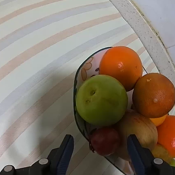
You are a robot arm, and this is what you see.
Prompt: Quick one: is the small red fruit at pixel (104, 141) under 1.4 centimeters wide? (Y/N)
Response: N

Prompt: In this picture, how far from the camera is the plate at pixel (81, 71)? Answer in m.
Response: 0.139

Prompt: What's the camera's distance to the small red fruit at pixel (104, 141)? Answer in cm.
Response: 12.2

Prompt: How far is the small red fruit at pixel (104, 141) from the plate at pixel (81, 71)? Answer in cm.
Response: 8.1

